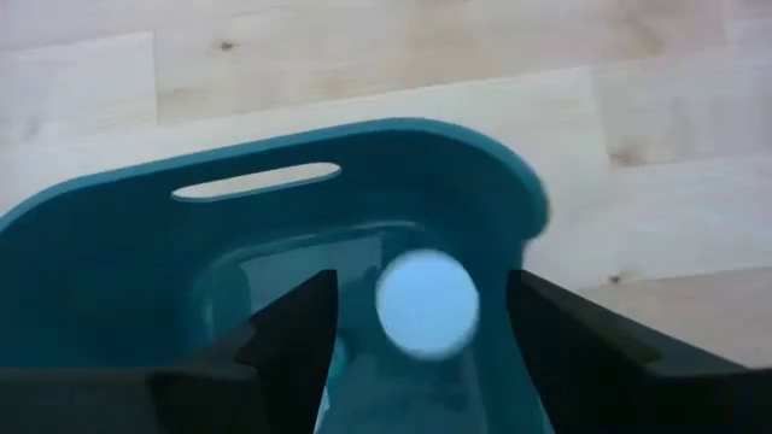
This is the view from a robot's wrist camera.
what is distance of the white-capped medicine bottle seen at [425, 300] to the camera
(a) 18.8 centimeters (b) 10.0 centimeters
(b) 10.0 centimeters

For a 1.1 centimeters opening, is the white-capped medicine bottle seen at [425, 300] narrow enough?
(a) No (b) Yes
(a) No

